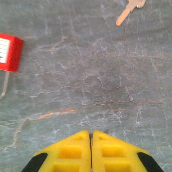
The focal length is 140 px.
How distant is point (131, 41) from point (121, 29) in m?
0.02

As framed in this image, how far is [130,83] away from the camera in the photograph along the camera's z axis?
17.4cm

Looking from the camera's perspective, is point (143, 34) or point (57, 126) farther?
point (57, 126)

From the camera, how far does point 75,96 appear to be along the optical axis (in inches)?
7.34

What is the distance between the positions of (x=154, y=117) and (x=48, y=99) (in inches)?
5.51

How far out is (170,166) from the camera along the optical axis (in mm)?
169

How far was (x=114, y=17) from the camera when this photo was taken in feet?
0.57

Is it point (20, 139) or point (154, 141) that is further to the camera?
point (20, 139)

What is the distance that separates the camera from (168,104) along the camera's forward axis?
0.17 meters

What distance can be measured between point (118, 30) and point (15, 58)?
0.14 m

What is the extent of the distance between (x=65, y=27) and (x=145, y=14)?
0.10 metres

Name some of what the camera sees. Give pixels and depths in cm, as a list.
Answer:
- key (129, 9): 16.8 cm

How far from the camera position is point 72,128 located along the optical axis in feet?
0.62

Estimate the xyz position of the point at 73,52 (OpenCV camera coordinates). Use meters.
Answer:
(-0.016, -0.044, 0.184)

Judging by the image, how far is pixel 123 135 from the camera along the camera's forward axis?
0.583 ft

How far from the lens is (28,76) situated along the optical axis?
19.6 centimetres

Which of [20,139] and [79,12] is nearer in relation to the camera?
[79,12]

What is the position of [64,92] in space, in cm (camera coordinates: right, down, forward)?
(-2.8, 0.9, 18.9)
